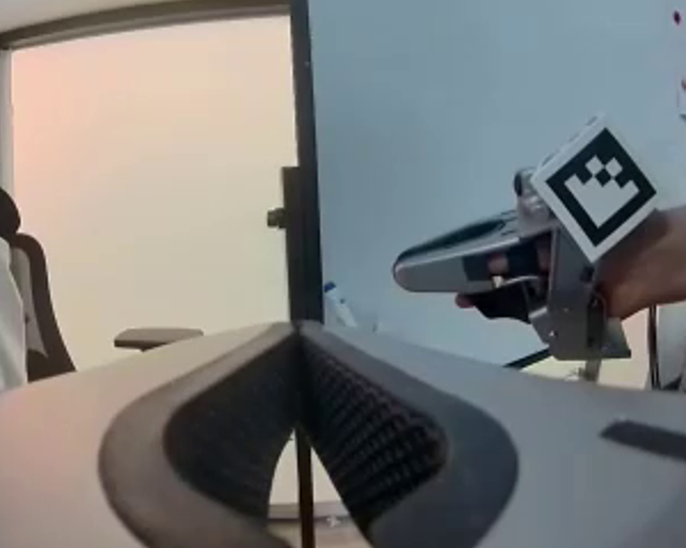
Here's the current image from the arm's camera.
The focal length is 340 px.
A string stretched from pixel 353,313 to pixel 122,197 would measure 107.9 cm.
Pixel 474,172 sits 43.1 cm from the camera.
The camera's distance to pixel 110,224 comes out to 110.2 cm.
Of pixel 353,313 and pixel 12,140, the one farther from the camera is pixel 12,140.
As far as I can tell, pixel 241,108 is 106.5 cm from the camera.
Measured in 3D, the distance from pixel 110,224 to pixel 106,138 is 32.8 cm.
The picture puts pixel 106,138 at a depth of 100.4 cm.
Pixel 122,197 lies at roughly 108.0 cm from the camera.
